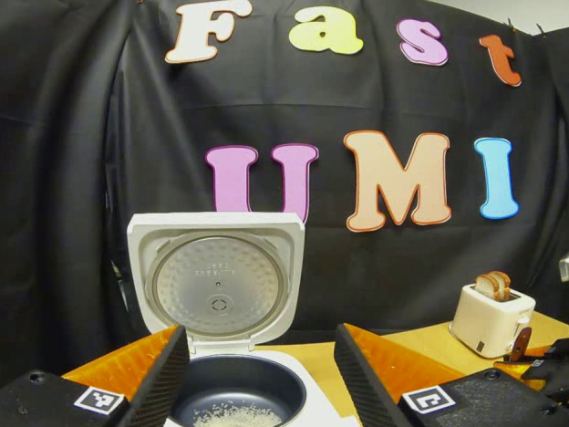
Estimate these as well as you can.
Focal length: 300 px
(1) How far are the little rice @ 236,418 and the toaster @ 491,319 from each other? Measure in centimeters. Leave out the unit.
Solution: 53.9
(2) In this picture, how far from the camera is the little rice @ 236,418? Measure in centimeters. Leave out the unit.
Solution: 34.2
(3) I'd like to know the distance between pixel 387,143 and pixel 447,307. Measure in centimeters. Leave out the unit.
Solution: 59.7
(4) Give the 3D distance separating pixel 408,177 and pixel 49,76. Measure in centimeters. Leave out the unit.
Solution: 94.5
(5) Find the distance between the toaster @ 491,319 and the camera. Measure in centimeters. Leave out the unit.
Solution: 47.0
(6) What distance separates pixel 49,76 from the camera? Measure in centimeters. Leave out the unit.
Solution: 41.9
(7) From where this photo was taken, how far away is pixel 408,177? Measure in centimeters. Leave out the unit.
Solution: 74.1
(8) What depth would a depth sensor at the camera report for pixel 194,146? Measure in centimeters. Leave out the unit.
Solution: 76.4
